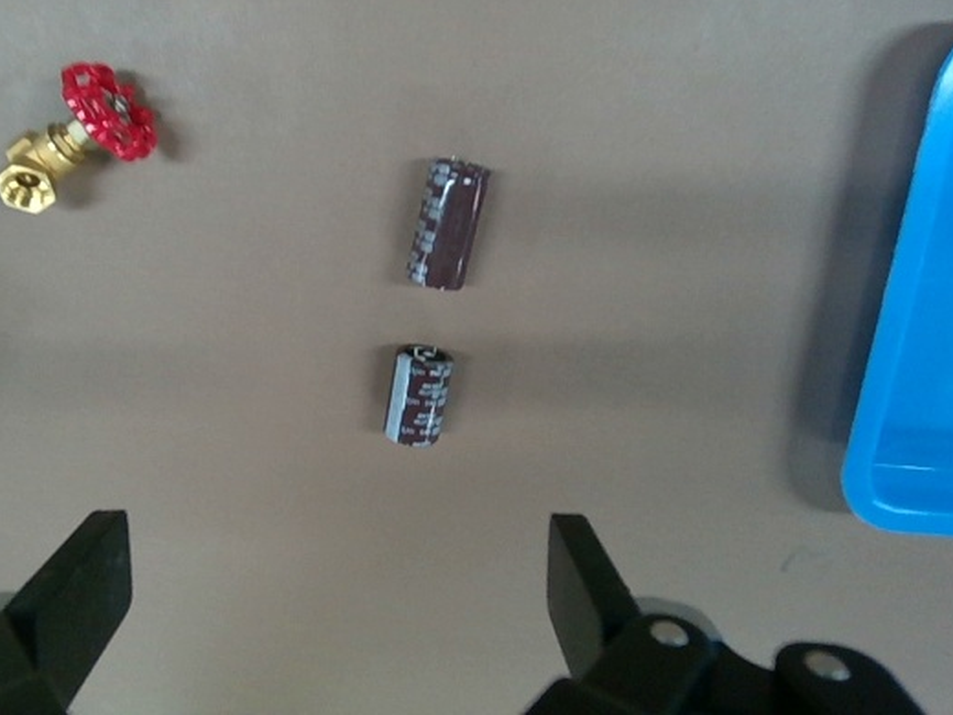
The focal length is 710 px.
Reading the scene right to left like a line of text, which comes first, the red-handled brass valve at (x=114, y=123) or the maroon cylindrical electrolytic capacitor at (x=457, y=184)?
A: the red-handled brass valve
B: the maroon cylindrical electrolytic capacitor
B
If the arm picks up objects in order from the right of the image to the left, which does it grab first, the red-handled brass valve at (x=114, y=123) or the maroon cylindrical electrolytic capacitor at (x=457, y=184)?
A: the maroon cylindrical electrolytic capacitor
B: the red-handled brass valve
A
